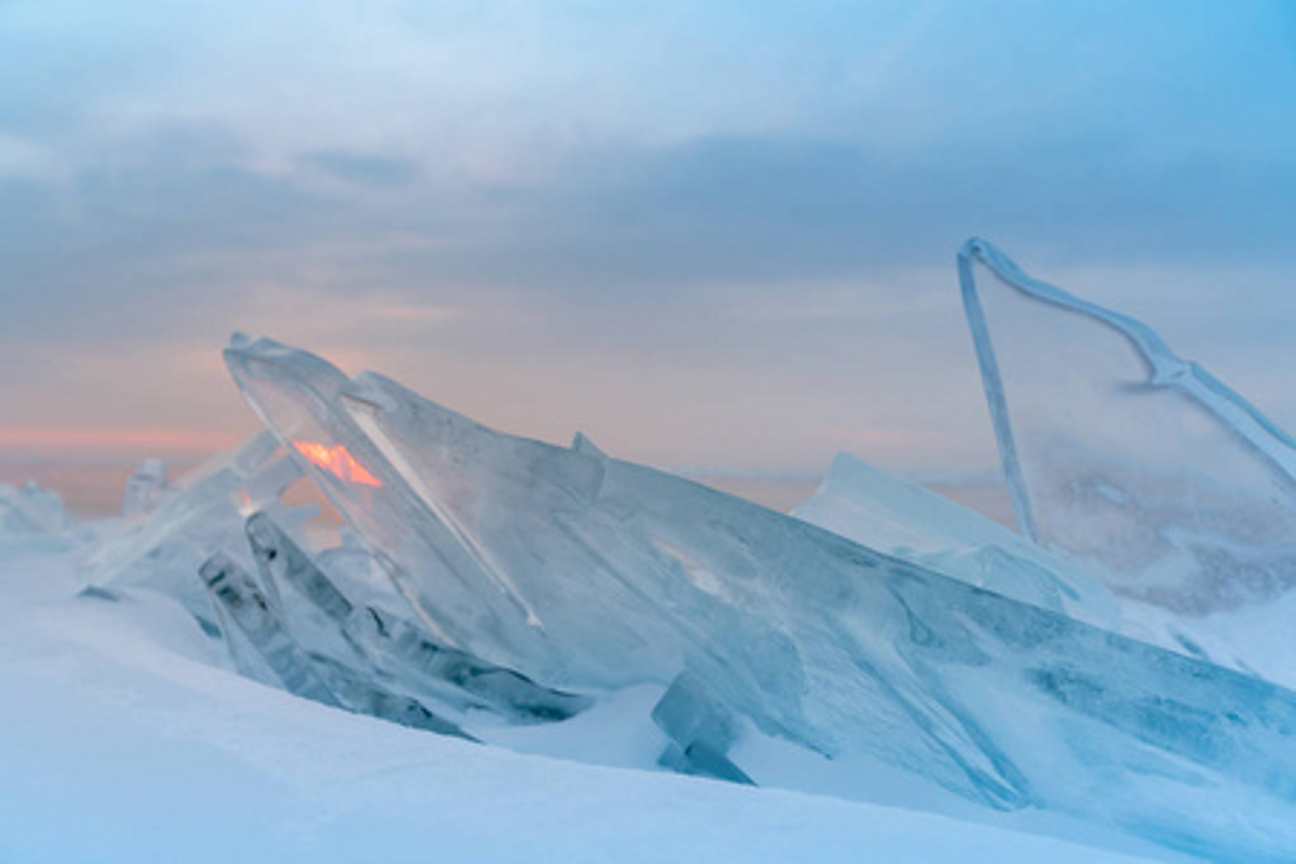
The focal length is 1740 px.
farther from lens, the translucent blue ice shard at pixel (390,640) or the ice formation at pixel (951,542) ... The ice formation.
